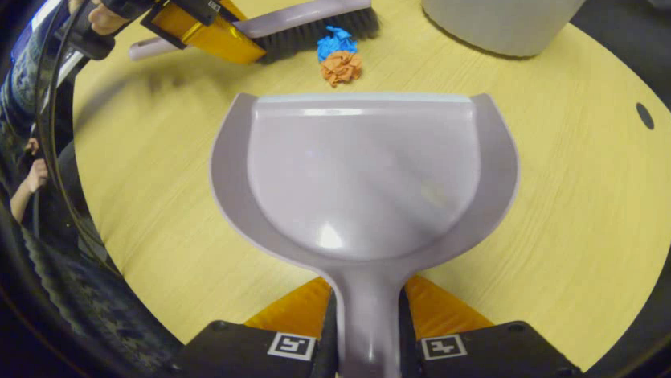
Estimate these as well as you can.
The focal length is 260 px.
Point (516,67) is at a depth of 21.5cm.
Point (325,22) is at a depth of 23.3cm.
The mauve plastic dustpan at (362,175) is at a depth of 18.5cm.
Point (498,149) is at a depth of 15.6cm.
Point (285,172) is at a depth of 19.2cm.
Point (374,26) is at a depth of 23.9cm.
